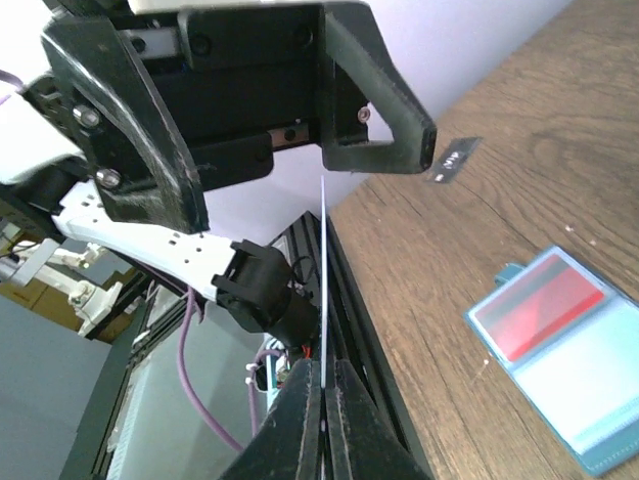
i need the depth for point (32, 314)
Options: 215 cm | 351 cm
351 cm
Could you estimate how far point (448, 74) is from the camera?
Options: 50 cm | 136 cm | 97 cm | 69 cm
69 cm
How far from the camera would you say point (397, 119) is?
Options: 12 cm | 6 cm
12 cm
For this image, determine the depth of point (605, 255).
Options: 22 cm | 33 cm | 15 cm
33 cm
